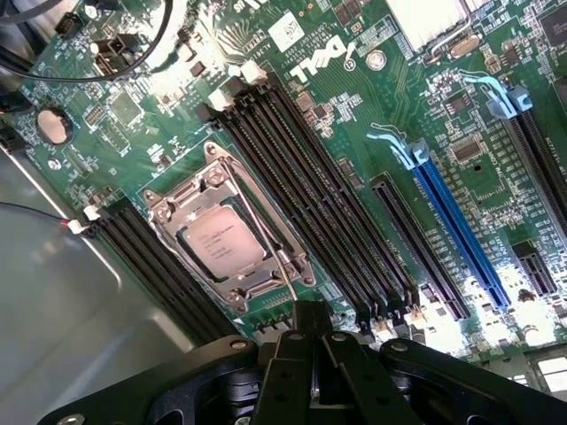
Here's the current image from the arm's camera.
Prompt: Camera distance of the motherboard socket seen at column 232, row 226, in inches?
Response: Estimated at 7.8 inches.

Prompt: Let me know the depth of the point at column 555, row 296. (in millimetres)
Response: The point at column 555, row 296 sits about 175 millimetres away.

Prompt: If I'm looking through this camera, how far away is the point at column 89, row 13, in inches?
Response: The camera is 6.8 inches from the point at column 89, row 13.

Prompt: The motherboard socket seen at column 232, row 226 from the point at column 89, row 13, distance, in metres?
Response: The distance is about 0.130 metres.

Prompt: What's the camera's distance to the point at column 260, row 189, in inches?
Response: Around 7.6 inches.

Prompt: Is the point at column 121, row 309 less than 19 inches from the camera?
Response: yep

